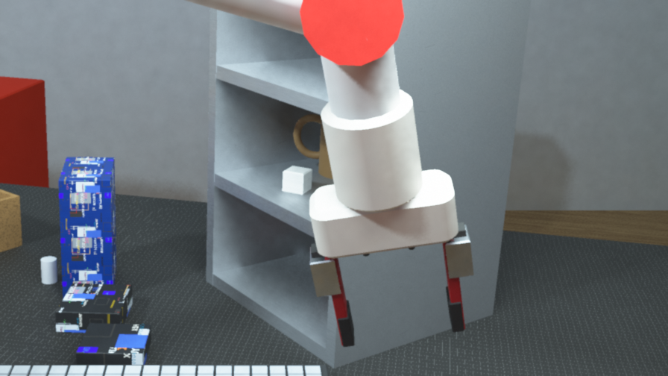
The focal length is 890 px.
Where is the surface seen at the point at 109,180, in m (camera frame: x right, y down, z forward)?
(-0.273, -0.009, 1.089)

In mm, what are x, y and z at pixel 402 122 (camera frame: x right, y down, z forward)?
(46, -44, 603)

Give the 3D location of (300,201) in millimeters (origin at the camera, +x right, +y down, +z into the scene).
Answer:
(-39, 16, 1057)

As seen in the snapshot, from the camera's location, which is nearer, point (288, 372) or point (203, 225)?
point (288, 372)

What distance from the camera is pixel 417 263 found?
1038 millimetres

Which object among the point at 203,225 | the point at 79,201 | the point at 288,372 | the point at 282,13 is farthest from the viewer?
the point at 203,225

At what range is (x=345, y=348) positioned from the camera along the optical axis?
1002 mm

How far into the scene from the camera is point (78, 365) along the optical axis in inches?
36.95

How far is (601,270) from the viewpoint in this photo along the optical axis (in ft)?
4.34

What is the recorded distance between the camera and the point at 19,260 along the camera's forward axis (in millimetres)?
1236

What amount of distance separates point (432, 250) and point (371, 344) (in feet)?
0.43

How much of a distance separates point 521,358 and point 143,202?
0.72 metres

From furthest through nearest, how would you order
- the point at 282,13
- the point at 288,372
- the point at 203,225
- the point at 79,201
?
the point at 203,225 > the point at 79,201 > the point at 288,372 > the point at 282,13

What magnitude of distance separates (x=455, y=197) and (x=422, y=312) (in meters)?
0.14

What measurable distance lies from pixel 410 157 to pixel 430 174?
0.05 meters

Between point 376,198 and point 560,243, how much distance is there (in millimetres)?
871

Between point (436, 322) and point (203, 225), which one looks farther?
point (203, 225)

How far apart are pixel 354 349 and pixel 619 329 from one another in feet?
1.19

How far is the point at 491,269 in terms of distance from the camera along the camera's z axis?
1129mm

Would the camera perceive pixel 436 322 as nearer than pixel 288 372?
No

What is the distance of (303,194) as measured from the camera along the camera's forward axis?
3.550 ft

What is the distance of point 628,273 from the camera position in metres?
1.32

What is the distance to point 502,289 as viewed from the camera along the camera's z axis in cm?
123.7
